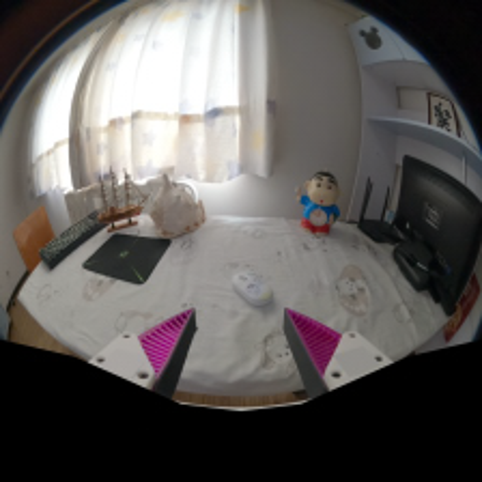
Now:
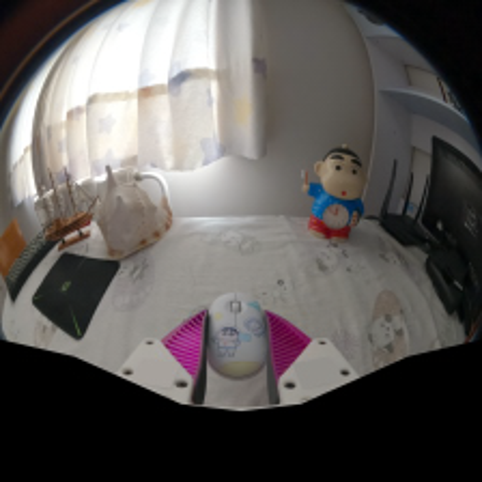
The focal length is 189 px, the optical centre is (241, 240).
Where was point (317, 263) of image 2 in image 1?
[303, 245]
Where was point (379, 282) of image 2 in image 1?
[348, 260]
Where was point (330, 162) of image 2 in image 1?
[314, 181]
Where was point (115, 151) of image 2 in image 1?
[154, 161]
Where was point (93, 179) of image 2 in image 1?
[134, 181]
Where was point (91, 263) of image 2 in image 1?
[146, 240]
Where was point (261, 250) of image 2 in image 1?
[267, 237]
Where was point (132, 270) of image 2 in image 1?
[182, 244]
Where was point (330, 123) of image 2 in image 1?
[323, 149]
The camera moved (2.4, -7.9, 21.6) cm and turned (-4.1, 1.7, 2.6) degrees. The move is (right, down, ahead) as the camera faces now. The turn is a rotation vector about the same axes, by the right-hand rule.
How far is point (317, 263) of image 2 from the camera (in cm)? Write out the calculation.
Match in image 1: (303, 245)
Lens distortion: too large to triangulate
Depth by eye ≈ 36.2 cm
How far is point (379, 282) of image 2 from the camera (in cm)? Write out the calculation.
Match in image 1: (348, 260)
Lens distortion: too large to triangulate
Depth by eye ≈ 31.0 cm
